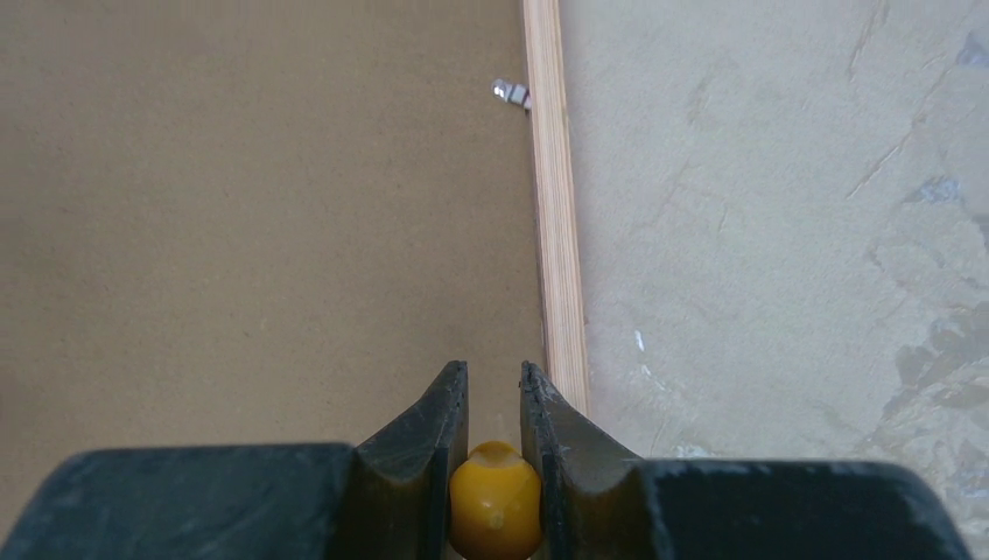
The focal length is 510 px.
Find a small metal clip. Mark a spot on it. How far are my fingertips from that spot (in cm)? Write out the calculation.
Where the fingertips would meet: at (497, 377), depth ≈ 14.8 cm
Small metal clip: at (510, 92), depth ≈ 22.6 cm
Ahead = object depth - fingertip depth = 22.6 - 14.8 = 7.8 cm
Right of the fingertips ≈ 0.5 cm
Down from the fingertips ≈ -11.3 cm
Total distance = √(ahead² + right² + down²) = √(7.8² + 0.5² + (-11.3)²) = 13.7 cm
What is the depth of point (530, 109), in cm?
22.4
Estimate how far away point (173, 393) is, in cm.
21.5
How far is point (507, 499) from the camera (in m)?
0.084
